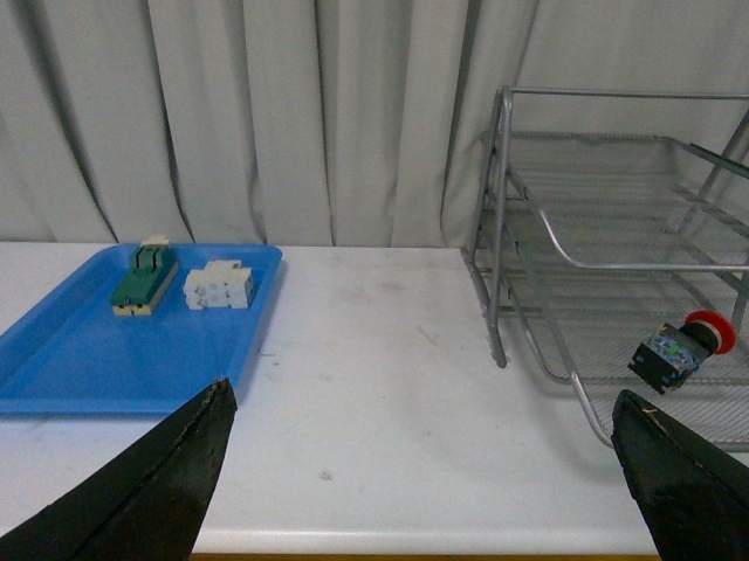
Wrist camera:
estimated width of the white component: 3.2 inches
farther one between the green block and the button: The green block
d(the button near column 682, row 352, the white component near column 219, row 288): 18.8 inches
